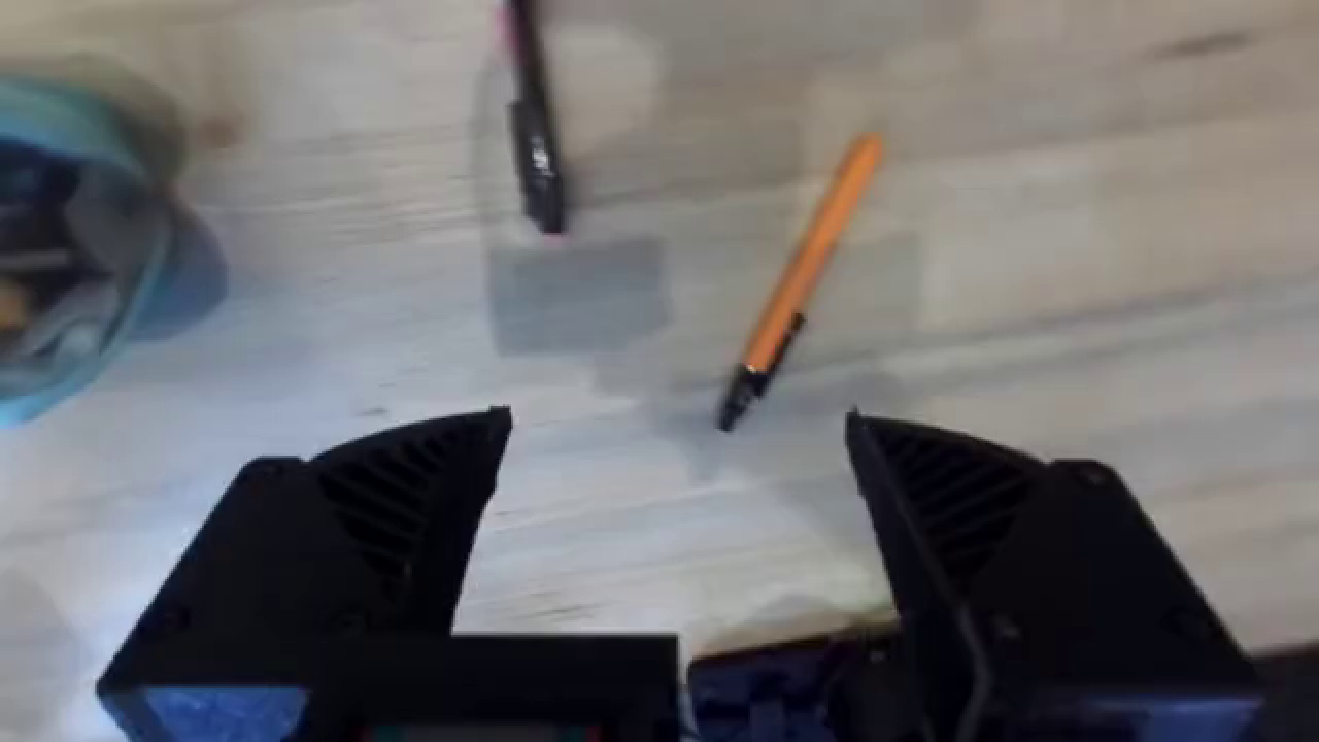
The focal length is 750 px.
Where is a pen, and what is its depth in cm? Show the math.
Location: (780, 322)
Endpoints: (727, 429), (874, 134)
Apparent size = √((874 − 727)² + (429 − 134)²) = 330 px
Actual size ≈ 14.7 cm
Distance from the camera = focal length × actual size / apparent size = 750 × 14.7 / 330 = 33.4 cm
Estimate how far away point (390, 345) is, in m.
0.33
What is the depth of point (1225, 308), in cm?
37.0
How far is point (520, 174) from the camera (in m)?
0.31
